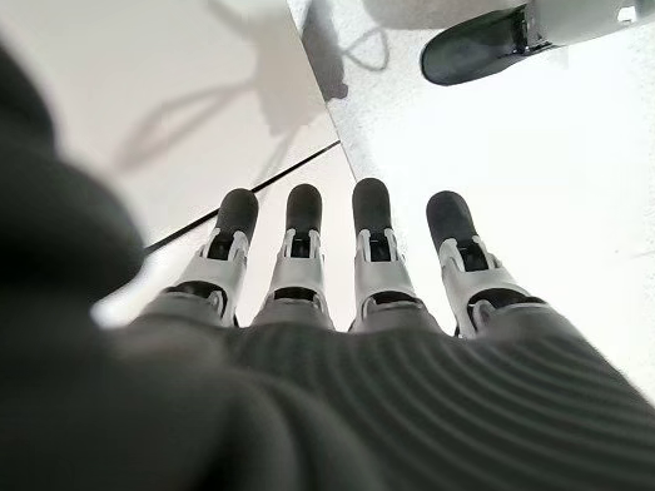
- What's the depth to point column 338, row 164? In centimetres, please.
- 36.0 centimetres.
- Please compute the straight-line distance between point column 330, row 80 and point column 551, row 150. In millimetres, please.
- 246 millimetres.
